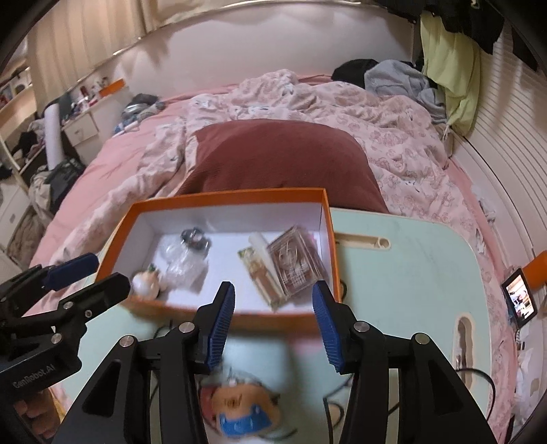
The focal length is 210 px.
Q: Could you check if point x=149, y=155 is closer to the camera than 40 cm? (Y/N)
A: N
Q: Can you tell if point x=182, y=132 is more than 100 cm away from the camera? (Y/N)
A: N
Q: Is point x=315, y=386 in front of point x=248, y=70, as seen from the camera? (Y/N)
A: Y
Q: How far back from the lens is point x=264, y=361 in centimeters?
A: 16.8
